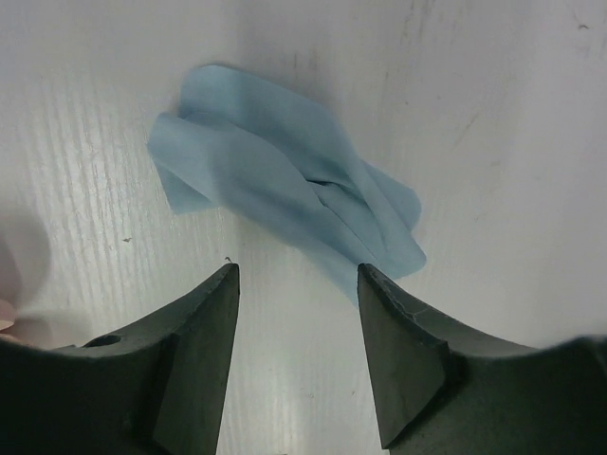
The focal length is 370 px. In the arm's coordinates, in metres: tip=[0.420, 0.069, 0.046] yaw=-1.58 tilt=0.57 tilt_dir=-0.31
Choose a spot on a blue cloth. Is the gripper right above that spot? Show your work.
Blue cloth: at (249, 147)
Spot straight below the gripper: (288, 243)
Gap right in the picture ≈ -0.015 m
Gap up in the picture ≈ 0.046 m
Picture right, in the arm's axes = (cos(yaw), sin(yaw)) = (cos(-1.58), sin(-1.58)) = (-0.009, -1.000)
Picture up, in the arm's axes = (-sin(yaw), cos(yaw)) = (1.000, -0.009)
Move = gap right · picture right + gap up · picture up = -0.015 · (-0.009, -1.000) + 0.046 · (1.000, -0.009) = (0.046, 0.015) m
Goal = tip + move = (0.420, 0.069) + (0.046, 0.015) = (0.466, 0.084) m
Length of the move = √(0.046² + 0.015²) = 0.048 m
Lined up (within 0.02 m)? 0.048 ≥ 0.02, so no
